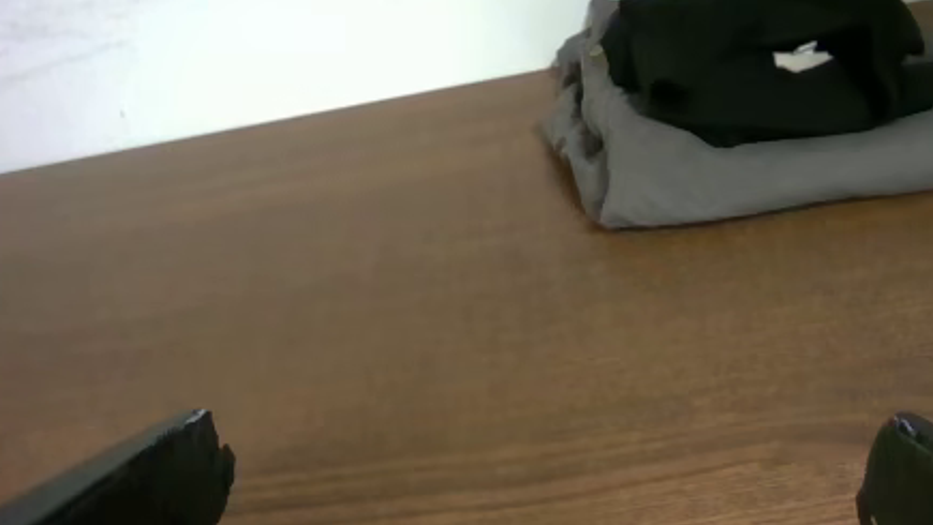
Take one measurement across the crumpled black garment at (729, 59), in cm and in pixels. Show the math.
Real size ≈ 19.2 cm
Edge pixels: (622, 88), (910, 12)
Size in the image = √((910 − 622)² + (88 − 12)²) = 298 px
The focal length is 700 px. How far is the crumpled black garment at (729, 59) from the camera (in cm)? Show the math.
Depth = focal length × real size / size in the image = 700 × 19.2 / 298 = 45.1 cm
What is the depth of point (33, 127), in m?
0.61
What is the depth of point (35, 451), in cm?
33.9
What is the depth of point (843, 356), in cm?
30.6
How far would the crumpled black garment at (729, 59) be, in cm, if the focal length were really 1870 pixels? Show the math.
Depth = focal length × real size / size in the image = 1870 × 19.2 / 298 = 120.5 cm
